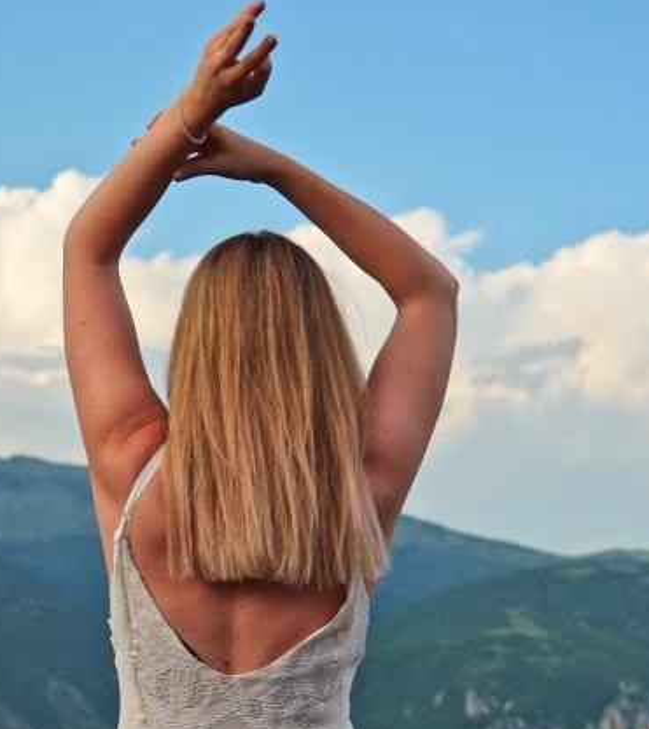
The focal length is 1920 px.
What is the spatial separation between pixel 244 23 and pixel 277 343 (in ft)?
1.74

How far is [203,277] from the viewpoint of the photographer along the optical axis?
2983 mm

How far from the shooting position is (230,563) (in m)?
2.88

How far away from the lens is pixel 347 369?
118 inches

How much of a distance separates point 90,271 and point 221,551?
59 centimetres

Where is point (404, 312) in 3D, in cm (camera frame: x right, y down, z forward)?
(14, -9, 334)

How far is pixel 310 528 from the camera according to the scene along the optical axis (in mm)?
2876

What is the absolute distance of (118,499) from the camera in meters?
3.06

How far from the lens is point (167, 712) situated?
9.78 feet

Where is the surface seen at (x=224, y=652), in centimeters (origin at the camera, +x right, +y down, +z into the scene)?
(-16, 45, 300)

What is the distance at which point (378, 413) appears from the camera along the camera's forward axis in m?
3.17

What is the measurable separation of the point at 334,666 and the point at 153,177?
85 cm

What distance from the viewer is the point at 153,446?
3.04 metres

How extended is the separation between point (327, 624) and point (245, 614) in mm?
130

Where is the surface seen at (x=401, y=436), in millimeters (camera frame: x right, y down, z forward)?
(126, 118, 3170)

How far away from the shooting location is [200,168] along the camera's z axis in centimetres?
328

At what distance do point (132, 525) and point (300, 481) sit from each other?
0.30m

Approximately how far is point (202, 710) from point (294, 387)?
20.9 inches
